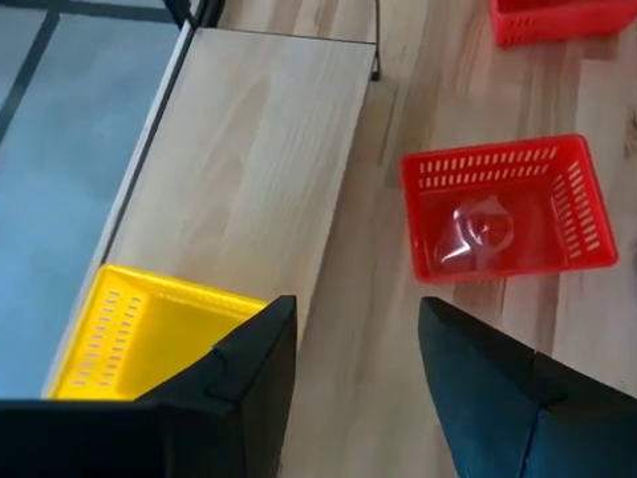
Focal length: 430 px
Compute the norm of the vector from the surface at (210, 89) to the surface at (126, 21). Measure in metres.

My estimate is 1.377 m.

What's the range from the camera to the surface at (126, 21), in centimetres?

152.8 cm from the camera.

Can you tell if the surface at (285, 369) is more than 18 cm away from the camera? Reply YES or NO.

NO

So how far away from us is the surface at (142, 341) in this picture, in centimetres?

I'd say 36.5 cm.

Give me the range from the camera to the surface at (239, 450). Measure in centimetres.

That's 5.5 cm.

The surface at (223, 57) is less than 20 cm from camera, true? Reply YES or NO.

NO

